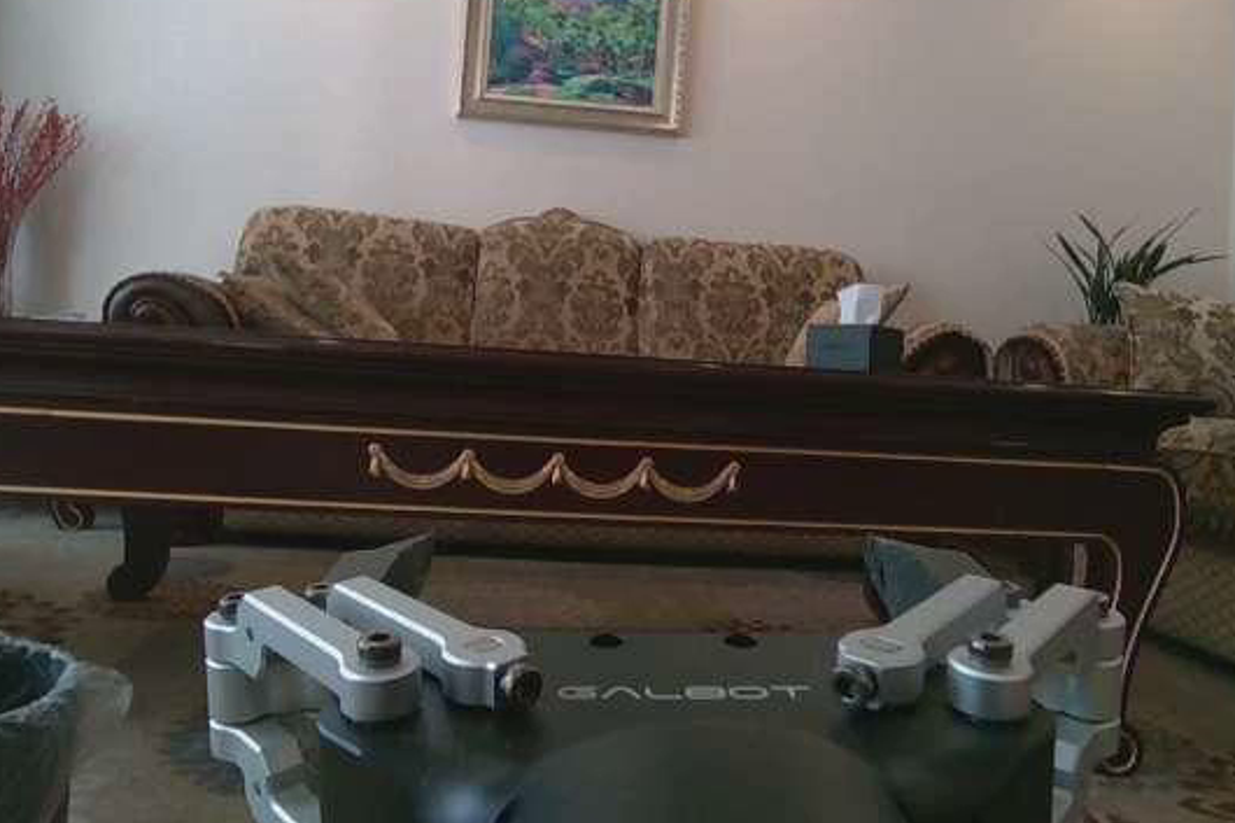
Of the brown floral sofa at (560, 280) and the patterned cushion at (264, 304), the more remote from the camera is the brown floral sofa.
